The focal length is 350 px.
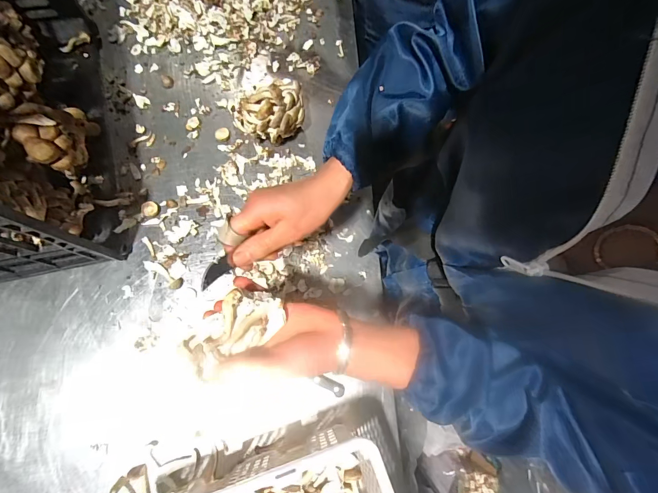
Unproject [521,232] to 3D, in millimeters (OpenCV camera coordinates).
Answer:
(127, -9, 229)

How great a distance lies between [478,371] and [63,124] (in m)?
0.67

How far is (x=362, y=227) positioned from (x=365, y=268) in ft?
0.26

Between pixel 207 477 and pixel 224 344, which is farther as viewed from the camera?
pixel 207 477

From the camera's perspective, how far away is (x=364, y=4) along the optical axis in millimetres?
715

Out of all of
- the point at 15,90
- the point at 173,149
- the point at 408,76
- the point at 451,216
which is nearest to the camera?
the point at 451,216

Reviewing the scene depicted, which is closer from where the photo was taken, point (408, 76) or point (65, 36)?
point (408, 76)

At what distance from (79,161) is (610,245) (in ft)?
2.35

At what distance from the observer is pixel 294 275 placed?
24.55 inches

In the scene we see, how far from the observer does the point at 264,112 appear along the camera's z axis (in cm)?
57.9

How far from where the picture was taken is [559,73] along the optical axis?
207mm

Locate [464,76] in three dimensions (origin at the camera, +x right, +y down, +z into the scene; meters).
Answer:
(0.140, -0.175, 0.362)

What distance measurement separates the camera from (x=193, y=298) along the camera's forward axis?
61.7cm

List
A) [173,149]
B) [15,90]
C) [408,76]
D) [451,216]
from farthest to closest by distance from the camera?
[173,149] > [15,90] > [408,76] > [451,216]

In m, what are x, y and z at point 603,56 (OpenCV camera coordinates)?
(0.146, -0.101, 0.187)

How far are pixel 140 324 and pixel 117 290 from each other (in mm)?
75

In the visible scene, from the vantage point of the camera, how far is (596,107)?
0.630 feet

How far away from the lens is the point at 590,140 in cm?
19.4

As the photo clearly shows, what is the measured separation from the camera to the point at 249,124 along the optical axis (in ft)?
1.99

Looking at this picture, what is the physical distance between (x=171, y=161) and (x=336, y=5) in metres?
0.49

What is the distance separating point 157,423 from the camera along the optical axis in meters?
0.57

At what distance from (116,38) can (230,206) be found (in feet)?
1.45

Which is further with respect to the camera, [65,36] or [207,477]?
[65,36]
